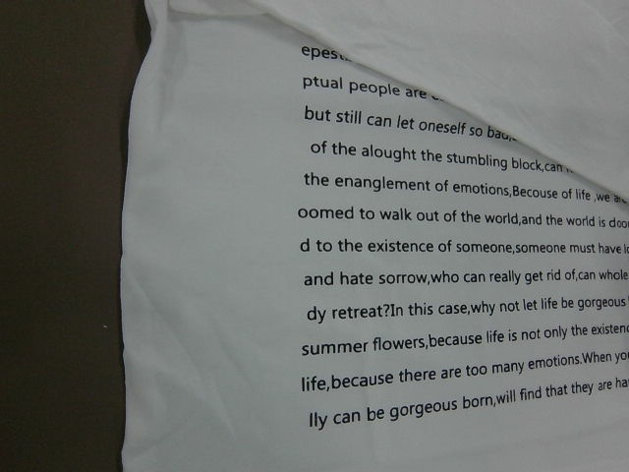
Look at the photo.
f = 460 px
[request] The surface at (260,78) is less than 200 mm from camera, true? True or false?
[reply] False
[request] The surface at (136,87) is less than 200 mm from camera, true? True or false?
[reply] False
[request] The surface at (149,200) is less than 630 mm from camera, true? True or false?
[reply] True
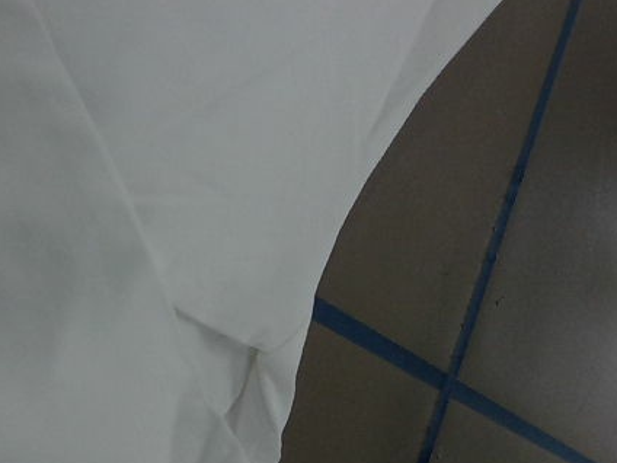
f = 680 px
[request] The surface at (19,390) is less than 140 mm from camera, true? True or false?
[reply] False
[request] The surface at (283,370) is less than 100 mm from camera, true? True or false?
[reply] False
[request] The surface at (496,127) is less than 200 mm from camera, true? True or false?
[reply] False
